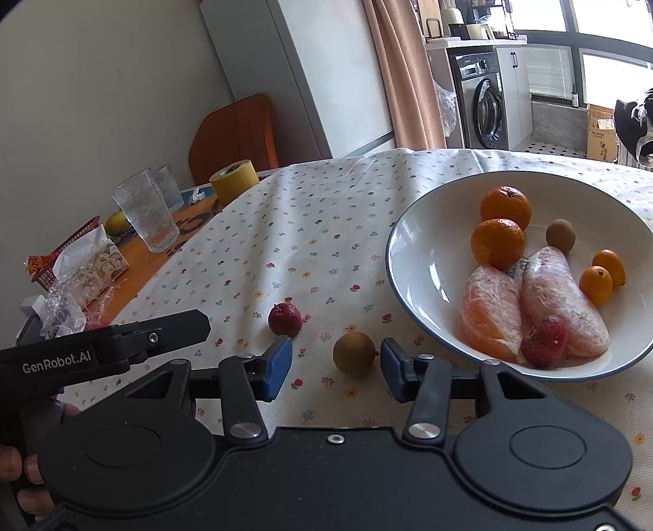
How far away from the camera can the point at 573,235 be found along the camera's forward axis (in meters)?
0.170

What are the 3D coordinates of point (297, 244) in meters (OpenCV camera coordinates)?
(-0.038, -0.025, 0.304)

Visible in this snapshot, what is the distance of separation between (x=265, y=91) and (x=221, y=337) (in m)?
1.000

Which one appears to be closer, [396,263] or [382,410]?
[382,410]

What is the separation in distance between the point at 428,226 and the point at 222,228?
276 millimetres

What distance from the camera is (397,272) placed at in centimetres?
18.0

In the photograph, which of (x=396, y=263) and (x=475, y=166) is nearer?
(x=396, y=263)

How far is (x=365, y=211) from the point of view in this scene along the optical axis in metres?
0.317

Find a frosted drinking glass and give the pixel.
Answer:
(147,217)

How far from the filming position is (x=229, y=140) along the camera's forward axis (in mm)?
1029

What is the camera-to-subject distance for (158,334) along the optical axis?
4.76 inches

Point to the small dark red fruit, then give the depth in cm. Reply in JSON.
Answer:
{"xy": [285, 320], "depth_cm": 20.5}

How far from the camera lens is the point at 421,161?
36.4 cm

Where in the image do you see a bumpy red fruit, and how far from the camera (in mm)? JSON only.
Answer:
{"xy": [544, 336], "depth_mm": 114}

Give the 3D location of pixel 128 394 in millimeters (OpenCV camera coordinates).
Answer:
(-56, 34, 64)

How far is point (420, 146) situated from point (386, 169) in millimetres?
818

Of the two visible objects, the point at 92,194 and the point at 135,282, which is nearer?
the point at 135,282

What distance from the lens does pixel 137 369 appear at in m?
0.223

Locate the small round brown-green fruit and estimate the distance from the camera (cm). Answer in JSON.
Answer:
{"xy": [354, 353], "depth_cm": 16.3}

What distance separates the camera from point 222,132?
1038 mm

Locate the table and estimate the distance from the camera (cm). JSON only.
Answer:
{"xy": [310, 229], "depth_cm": 32.2}

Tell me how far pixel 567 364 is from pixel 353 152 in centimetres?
97.6
